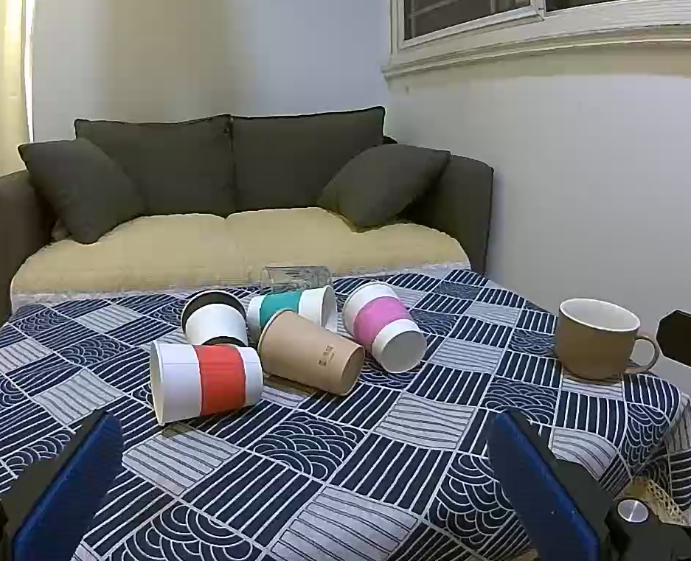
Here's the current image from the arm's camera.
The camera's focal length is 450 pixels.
Measure the dark sofa seen at (231, 192) to the black-banded cup seen at (215, 320), straight line. Measure in metres. No need to be exact. Digits only.
1.12
Measure the brown paper cup seen at (311, 360) to the blue patterned cloth seen at (305, 480), straight line. Measure in metres. No need to be exact. Digits only.
0.13
Measure the spot at pixel (293, 176) to the pink-banded cup seen at (383, 326), straight line. Measure in metres. No need to be exact. Digits only.
1.12
Measure the tan mug seen at (600, 338) to the spot at pixel (321, 78), straight line. Measure in metres. No need to be exact. Digits only.
1.49
Measure the spot at pixel (153, 433) to the spot at pixel (334, 71), straight line. Measure in metres. No need to be exact. Digits only.
1.58
